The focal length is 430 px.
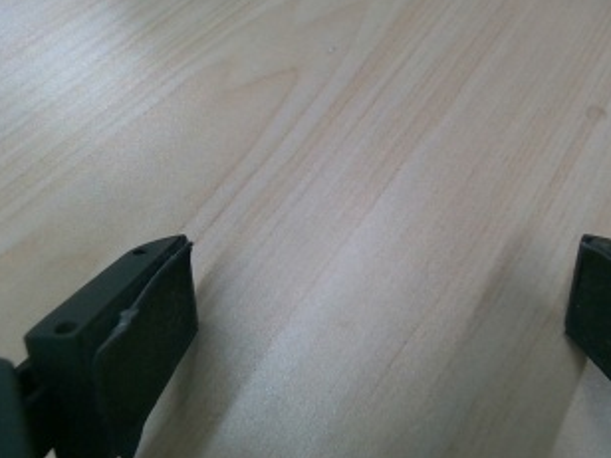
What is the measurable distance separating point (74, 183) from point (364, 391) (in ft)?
0.316

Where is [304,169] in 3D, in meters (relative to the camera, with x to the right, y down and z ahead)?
(0.000, -0.017, 0.122)

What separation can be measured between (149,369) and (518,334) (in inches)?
3.11

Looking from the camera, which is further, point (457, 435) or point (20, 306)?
point (20, 306)

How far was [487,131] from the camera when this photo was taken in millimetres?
124

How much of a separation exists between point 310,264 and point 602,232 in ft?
0.251

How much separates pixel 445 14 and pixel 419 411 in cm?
13.2

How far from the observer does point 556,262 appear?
10.4cm

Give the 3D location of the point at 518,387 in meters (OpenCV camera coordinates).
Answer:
(0.047, 0.035, 0.091)

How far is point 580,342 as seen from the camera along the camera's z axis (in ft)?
0.299

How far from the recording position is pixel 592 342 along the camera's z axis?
8.2 centimetres

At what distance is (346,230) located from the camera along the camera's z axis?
11.2cm

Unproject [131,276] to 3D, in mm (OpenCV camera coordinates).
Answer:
(-29, 8, 74)

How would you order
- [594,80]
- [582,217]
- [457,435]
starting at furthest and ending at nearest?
[594,80], [582,217], [457,435]

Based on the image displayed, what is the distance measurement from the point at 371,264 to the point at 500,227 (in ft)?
0.118

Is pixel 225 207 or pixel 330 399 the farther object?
pixel 225 207

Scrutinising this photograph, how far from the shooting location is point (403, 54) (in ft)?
0.461

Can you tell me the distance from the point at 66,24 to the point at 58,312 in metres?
0.133

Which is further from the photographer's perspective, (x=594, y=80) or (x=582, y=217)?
(x=594, y=80)

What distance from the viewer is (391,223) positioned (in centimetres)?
11.2

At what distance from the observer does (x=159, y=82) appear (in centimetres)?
14.1

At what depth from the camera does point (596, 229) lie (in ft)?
0.351

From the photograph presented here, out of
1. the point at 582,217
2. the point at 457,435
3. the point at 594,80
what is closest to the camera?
the point at 457,435
